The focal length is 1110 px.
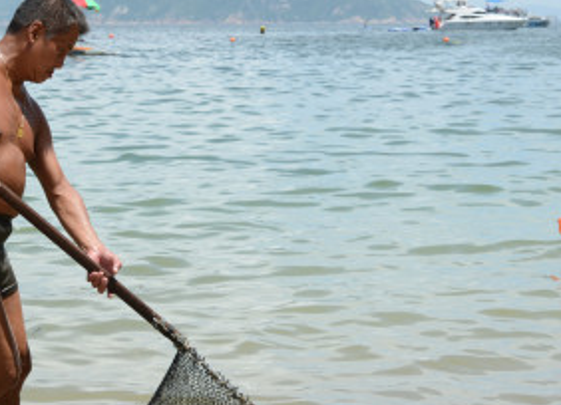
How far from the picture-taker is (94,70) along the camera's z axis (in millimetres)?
46440

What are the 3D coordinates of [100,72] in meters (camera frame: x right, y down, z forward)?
(-7.34, -5.30, 44.52)

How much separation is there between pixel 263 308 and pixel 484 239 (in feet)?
9.52

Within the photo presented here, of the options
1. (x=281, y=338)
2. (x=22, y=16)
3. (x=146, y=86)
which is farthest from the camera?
(x=146, y=86)

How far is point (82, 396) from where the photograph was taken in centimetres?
588

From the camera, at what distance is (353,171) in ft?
45.7

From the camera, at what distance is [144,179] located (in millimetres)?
13308

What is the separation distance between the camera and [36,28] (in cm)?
430

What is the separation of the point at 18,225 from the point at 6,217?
6216 mm

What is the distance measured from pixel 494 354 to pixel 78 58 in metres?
51.9

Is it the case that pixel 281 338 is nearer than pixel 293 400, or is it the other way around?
pixel 293 400

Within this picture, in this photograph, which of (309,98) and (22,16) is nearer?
(22,16)

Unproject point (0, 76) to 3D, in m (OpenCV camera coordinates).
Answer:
(-1.12, -0.50, 4.34)

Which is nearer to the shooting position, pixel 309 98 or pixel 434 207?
pixel 434 207

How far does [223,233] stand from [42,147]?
5.48 metres

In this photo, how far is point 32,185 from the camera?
13.4 metres

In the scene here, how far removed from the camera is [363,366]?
6.38m

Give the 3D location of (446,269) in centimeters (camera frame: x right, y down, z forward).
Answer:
(127, 51, 871)

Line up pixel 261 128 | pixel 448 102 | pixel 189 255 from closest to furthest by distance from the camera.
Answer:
1. pixel 189 255
2. pixel 261 128
3. pixel 448 102

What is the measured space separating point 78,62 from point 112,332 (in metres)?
48.0

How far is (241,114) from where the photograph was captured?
2300 centimetres

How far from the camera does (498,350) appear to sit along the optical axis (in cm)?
664

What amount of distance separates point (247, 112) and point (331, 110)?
5.87 ft
